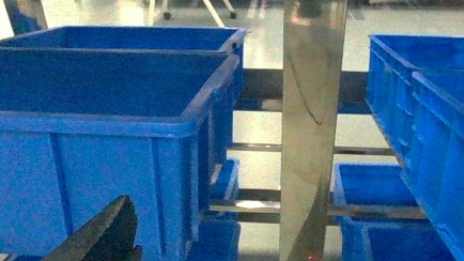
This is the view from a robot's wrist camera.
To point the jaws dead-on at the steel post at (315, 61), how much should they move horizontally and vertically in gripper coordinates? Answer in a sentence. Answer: You'd move 1 centimeter right and 4 centimeters down.
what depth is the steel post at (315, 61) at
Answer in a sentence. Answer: I'd say 28 centimeters.
